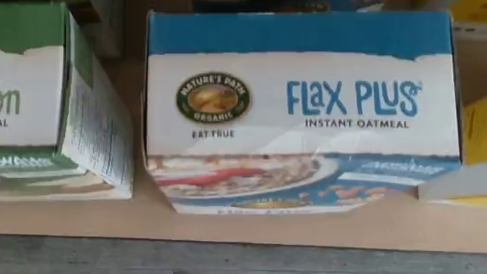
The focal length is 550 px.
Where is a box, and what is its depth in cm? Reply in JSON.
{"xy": [284, 113], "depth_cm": 21.6}
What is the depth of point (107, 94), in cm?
31.1
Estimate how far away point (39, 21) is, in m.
0.229
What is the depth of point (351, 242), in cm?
41.7
